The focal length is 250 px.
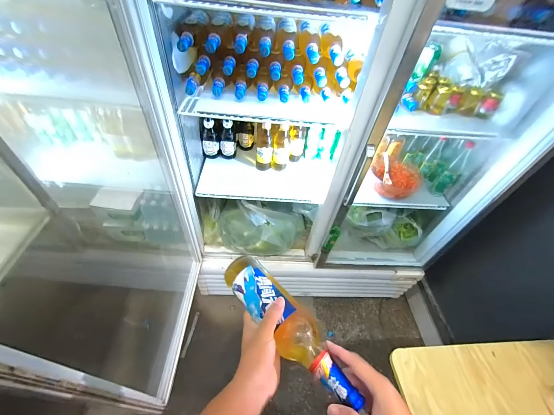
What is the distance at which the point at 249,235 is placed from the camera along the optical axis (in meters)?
1.080

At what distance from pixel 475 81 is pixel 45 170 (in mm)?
1838

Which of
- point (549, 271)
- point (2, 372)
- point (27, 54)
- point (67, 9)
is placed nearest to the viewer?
point (2, 372)

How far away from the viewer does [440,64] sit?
0.874 m

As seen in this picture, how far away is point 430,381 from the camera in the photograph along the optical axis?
0.661 metres

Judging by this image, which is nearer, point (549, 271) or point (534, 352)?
point (534, 352)

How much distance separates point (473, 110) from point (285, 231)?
2.595 feet

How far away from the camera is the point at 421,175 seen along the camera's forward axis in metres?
1.008

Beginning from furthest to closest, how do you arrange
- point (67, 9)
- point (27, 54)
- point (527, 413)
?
point (67, 9)
point (27, 54)
point (527, 413)

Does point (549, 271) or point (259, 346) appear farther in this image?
point (549, 271)

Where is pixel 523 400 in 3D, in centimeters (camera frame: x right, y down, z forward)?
(65.0, 50.8, 64.5)

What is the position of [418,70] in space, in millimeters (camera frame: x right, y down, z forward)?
(492, -477, 853)

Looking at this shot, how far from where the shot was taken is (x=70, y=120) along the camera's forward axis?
1001 mm

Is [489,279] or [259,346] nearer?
[259,346]

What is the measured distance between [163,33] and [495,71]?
38.84 inches

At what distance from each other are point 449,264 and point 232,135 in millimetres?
1427

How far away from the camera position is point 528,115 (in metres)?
0.721

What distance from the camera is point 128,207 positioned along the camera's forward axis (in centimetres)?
152.6

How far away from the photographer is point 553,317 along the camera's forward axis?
3.335 feet

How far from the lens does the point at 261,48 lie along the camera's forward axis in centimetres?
68.5

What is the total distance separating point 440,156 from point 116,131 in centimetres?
132.0

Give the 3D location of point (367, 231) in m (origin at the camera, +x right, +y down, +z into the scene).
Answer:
(0.419, 0.113, 1.135)

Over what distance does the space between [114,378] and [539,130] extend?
1.892m
